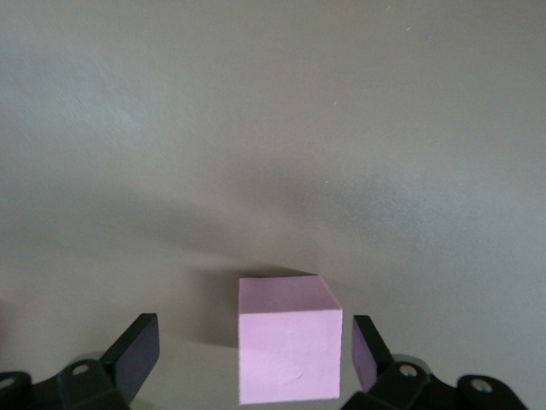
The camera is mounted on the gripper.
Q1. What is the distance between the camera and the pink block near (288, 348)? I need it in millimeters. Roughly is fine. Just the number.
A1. 197

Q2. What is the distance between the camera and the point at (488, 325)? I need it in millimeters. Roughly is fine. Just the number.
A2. 275

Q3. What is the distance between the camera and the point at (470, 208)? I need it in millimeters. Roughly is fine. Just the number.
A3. 256

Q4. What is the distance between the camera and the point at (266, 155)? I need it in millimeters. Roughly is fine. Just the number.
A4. 236

